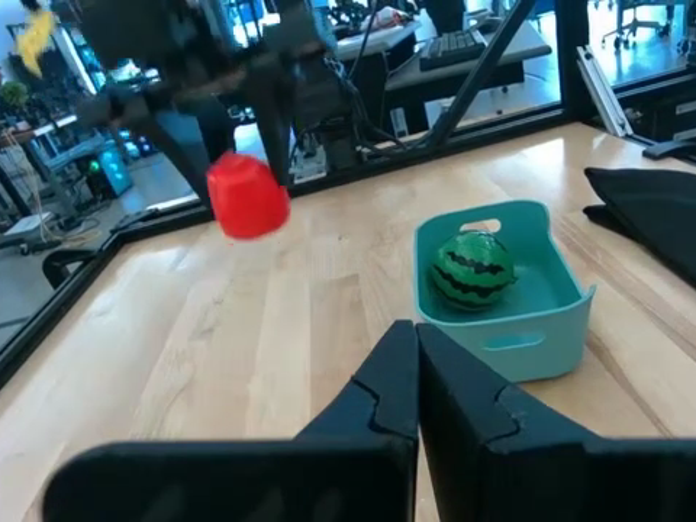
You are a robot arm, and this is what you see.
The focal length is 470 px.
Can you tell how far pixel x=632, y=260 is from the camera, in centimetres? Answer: 36 centimetres
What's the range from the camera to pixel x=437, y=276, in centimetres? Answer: 35 centimetres
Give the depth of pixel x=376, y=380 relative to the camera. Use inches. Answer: 3 inches
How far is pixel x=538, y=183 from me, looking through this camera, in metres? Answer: 0.54 metres
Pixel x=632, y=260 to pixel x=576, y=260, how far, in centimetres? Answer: 4 centimetres
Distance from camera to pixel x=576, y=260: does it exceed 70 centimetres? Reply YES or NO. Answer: NO
